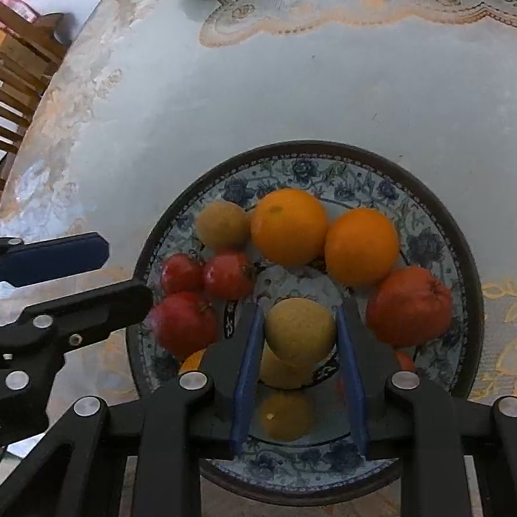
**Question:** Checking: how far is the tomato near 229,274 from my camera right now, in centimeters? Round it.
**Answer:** 16 centimeters

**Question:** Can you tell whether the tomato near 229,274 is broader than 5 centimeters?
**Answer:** no

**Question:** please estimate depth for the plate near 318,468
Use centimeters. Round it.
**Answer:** 13 centimeters

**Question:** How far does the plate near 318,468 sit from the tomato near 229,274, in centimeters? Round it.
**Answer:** 10 centimeters

